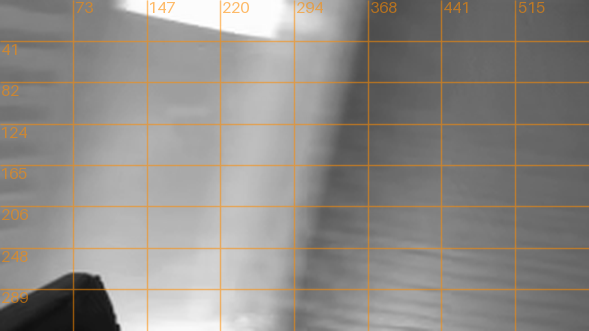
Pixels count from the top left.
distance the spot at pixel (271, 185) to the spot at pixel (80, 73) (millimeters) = 86
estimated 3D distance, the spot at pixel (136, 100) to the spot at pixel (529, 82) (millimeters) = 145
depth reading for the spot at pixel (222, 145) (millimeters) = 279
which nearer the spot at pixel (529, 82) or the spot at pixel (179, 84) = spot at pixel (529, 82)
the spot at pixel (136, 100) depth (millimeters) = 288
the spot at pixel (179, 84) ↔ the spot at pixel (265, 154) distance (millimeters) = 42
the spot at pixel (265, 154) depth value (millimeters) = 275
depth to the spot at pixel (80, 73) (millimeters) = 295
